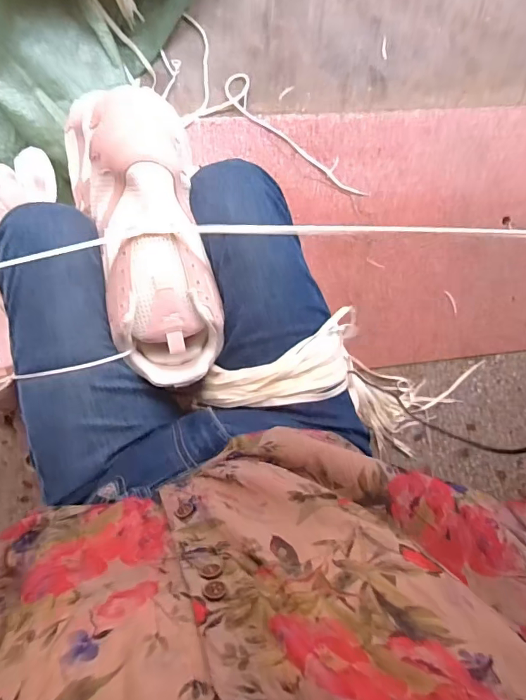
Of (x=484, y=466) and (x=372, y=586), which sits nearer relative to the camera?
(x=372, y=586)

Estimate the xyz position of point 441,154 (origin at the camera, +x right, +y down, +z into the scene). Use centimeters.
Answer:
(36.3, -39.6, 92.3)

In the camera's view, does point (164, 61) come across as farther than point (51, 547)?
Yes

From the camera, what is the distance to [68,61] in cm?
71.8

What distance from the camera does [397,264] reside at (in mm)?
931

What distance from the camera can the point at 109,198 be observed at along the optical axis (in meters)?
0.449

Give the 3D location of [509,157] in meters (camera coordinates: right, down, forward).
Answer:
(0.519, -0.406, 0.957)

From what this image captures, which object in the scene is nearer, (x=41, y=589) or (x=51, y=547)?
(x=41, y=589)

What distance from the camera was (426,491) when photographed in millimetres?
303

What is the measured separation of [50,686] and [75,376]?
287mm

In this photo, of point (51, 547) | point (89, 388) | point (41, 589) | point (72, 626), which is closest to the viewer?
point (72, 626)

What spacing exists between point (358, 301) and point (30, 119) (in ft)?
2.157

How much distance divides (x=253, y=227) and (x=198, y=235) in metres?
0.058

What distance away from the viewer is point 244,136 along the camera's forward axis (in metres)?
0.849

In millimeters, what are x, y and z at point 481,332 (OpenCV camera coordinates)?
(487, -37, 995)

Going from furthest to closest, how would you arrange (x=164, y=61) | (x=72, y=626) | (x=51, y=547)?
(x=164, y=61) > (x=51, y=547) > (x=72, y=626)

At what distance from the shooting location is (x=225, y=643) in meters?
0.191

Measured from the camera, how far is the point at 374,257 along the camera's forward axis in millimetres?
923

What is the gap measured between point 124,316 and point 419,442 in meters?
0.809

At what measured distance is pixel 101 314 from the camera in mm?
444

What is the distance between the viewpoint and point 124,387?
0.450 metres

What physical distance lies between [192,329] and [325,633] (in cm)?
31.2

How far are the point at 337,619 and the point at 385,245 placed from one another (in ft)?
2.719
